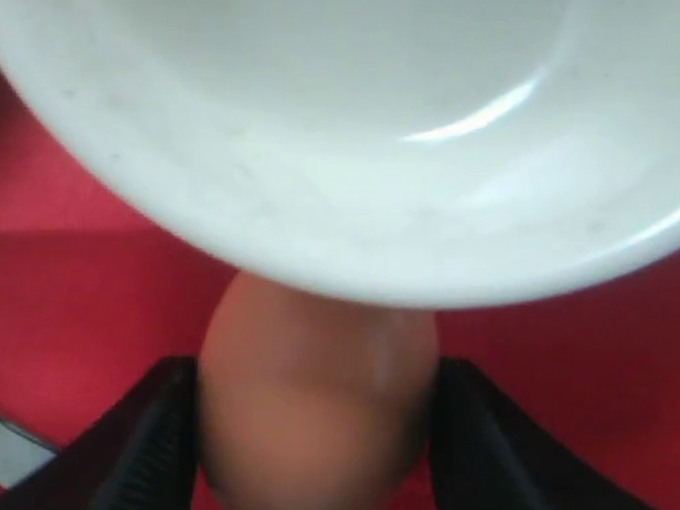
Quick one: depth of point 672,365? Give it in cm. 14.4 centimeters
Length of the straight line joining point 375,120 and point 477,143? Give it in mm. 19 millimeters
